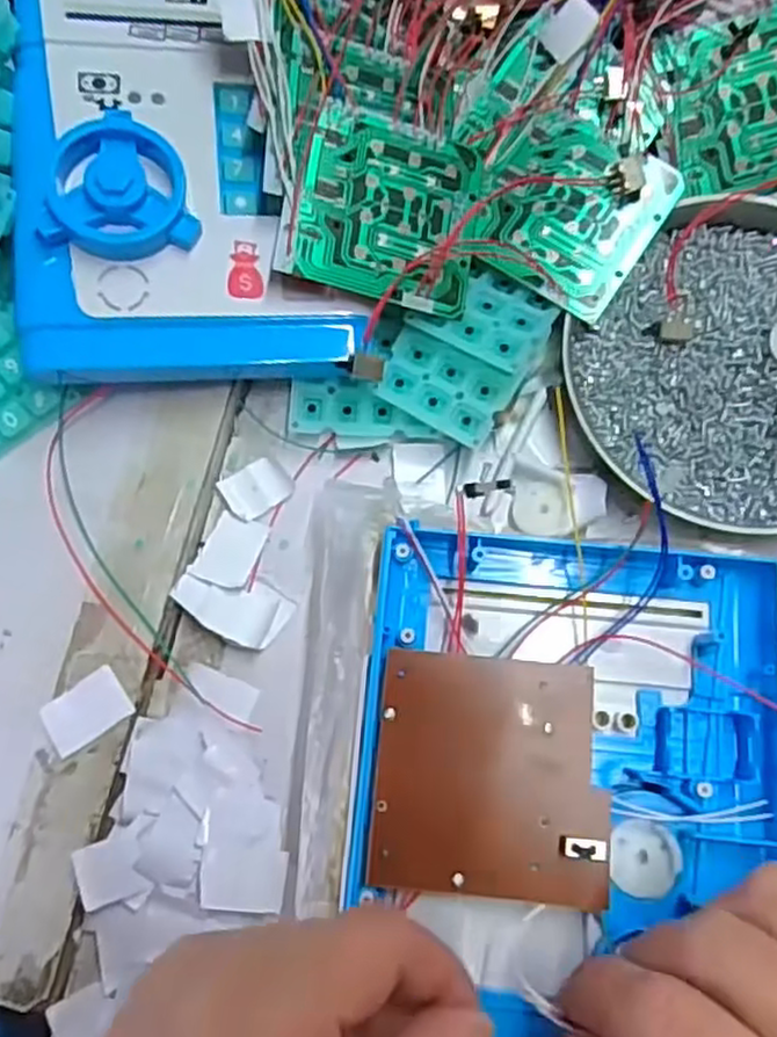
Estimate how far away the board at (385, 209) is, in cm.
30.1
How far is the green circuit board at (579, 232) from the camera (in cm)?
31.3
